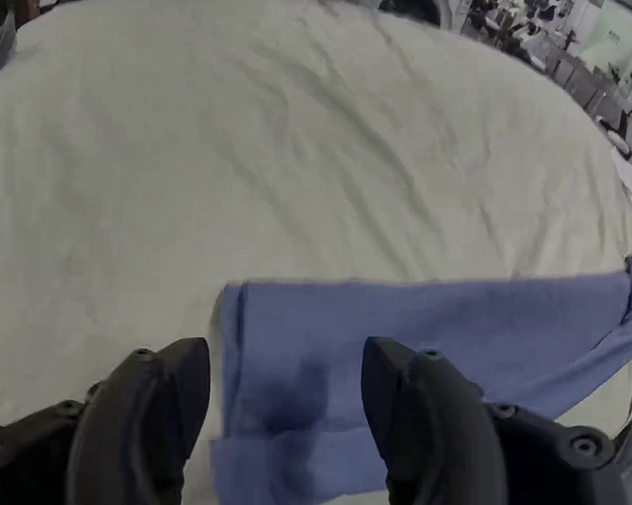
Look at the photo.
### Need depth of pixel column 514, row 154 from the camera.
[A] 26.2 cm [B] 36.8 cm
[B]

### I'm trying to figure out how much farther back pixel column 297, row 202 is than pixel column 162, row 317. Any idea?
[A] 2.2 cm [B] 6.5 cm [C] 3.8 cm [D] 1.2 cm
[B]

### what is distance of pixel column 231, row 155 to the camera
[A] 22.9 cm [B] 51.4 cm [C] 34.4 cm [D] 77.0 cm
[A]

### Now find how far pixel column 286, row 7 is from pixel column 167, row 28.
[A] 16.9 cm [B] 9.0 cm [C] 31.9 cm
[C]

